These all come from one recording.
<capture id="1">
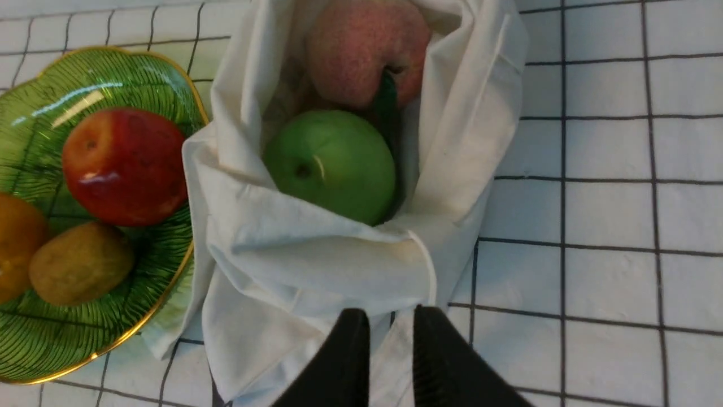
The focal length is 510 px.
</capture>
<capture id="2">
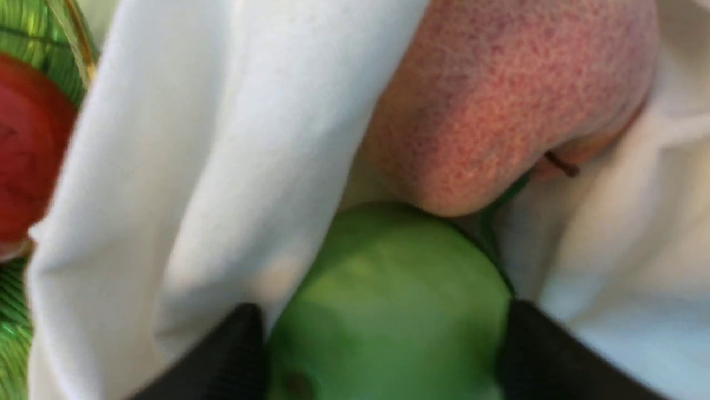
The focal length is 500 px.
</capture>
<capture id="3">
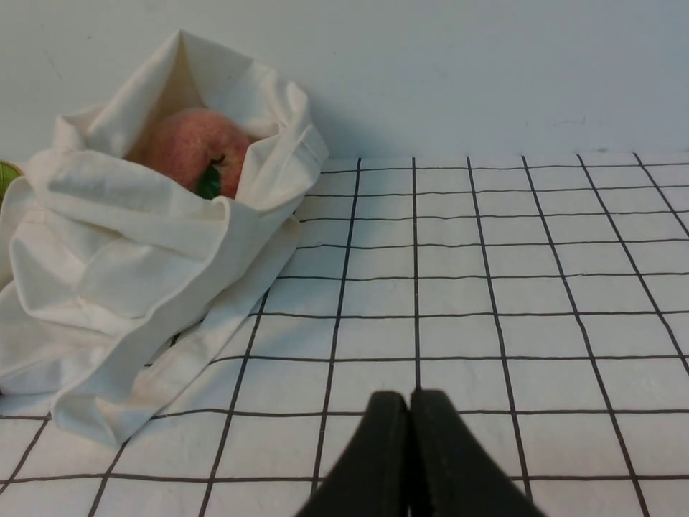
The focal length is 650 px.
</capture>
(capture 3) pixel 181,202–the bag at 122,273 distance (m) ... 0.052
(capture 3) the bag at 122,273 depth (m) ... 0.382
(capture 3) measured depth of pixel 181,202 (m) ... 0.387
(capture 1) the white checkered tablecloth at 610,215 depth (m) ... 0.302
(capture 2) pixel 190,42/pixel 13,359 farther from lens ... pixel 13,359
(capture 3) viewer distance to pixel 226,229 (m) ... 0.378
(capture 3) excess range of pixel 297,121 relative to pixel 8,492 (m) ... 0.178
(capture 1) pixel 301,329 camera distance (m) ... 0.316
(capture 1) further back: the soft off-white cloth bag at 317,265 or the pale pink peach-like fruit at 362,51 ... pale pink peach-like fruit
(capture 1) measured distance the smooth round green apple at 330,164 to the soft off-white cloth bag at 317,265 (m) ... 0.057
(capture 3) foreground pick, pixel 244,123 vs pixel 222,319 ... pixel 222,319
